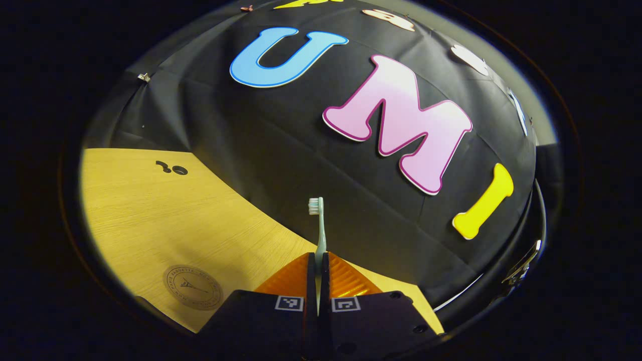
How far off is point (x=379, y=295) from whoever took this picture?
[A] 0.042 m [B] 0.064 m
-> [B]
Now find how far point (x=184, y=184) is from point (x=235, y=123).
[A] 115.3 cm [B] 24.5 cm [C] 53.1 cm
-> [B]
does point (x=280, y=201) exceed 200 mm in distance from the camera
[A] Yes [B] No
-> [A]
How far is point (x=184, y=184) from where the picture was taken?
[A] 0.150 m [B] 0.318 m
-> [B]
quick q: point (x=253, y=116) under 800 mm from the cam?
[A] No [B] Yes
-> [B]
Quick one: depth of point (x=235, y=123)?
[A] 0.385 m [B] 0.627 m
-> [A]
